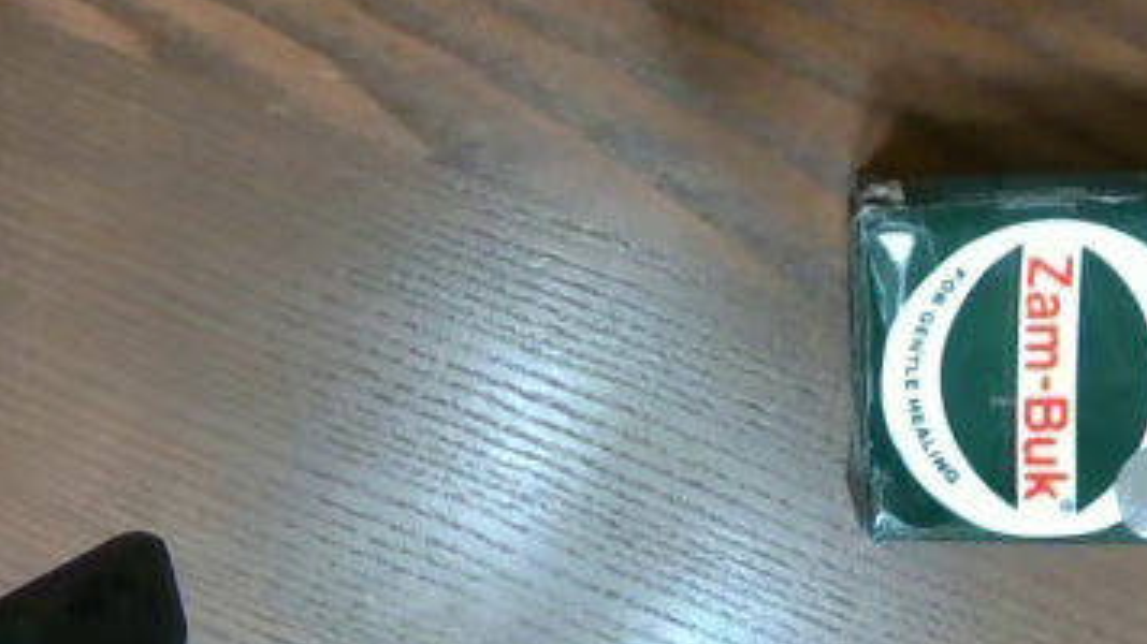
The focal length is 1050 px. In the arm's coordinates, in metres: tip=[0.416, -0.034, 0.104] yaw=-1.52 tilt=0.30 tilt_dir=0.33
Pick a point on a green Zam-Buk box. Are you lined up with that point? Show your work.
Green Zam-Buk box: pixel (1042, 288)
Spot straight below the gripper: (719, 306)
Error right in the picture ≈ 0.055 m
Error up in the picture ≈ 0.011 m
Picture right, in the arm's axes = (cos(yaw), sin(yaw)) = (cos(-1.52), sin(-1.52)) = (0.051, -0.999)
Picture up, in the arm's axes = (-sin(yaw), cos(yaw)) = (0.999, 0.051)
Move = error right × picture right + error up × picture up = 0.055 × (0.051, -0.999) + 0.011 × (0.999, 0.051) = (0.014, -0.054) m
Target = tip + move = (0.416, -0.034) + (0.014, -0.054) = (0.430, -0.088) m
Distance to move = √(0.014² + (-0.054)²) = 0.056 m
Lined up (within 0.02 m)? 0.056 ≥ 0.02, so no
